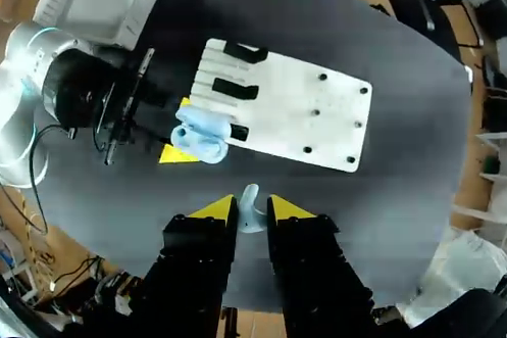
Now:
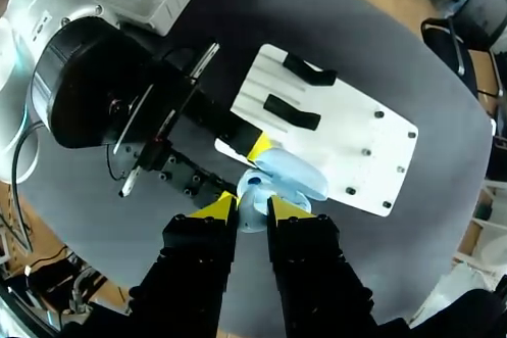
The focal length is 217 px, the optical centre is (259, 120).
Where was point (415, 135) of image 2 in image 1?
[368, 90]
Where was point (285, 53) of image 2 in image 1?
[224, 42]
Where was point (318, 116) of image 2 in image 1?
[257, 87]
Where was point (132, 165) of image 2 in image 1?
[109, 138]
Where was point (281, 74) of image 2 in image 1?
[225, 60]
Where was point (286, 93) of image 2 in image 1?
[231, 74]
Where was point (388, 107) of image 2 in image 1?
[332, 69]
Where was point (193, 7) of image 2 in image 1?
[151, 22]
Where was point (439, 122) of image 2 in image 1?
[395, 75]
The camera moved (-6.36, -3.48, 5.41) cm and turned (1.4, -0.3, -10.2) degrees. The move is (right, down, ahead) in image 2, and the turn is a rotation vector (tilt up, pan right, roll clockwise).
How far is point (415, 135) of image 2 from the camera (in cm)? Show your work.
In image 1: (368, 90)
Lens distortion: too large to triangulate
Depth ≈ 29.3 cm
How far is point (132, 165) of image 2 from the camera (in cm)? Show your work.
In image 1: (109, 138)
Lens distortion: too large to triangulate
Depth ≈ 12.4 cm
